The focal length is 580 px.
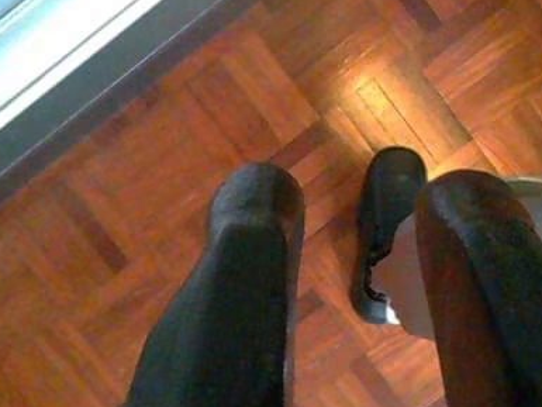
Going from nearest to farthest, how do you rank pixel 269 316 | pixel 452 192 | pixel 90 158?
pixel 269 316 < pixel 452 192 < pixel 90 158

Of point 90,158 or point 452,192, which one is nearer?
point 452,192

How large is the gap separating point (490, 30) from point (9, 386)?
0.677 metres

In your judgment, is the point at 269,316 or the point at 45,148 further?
the point at 45,148

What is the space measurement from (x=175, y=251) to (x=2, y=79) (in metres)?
0.249

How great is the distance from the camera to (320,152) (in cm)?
63.0

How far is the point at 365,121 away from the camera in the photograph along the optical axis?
627 mm

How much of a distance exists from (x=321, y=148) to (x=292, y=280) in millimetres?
557

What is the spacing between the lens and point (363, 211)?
0.617 metres

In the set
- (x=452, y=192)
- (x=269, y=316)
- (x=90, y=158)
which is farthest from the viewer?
(x=90, y=158)

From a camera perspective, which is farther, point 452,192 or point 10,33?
point 10,33

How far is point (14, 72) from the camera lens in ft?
1.925

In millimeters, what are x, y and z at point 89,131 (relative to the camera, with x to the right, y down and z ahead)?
(-201, -80, 649)

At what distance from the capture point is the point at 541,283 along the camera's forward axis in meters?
0.066

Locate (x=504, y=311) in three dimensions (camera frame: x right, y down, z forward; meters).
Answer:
(0.027, 0.013, 0.065)

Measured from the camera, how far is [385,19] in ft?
2.000

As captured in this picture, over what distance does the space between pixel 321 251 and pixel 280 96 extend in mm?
179

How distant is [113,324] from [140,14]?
0.343 metres

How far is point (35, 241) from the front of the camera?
2.191ft

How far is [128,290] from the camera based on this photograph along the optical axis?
664 millimetres

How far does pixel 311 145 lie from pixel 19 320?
0.387 m

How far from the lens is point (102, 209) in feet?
2.150

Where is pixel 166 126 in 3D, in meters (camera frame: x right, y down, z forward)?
(-0.115, -0.086, 0.641)
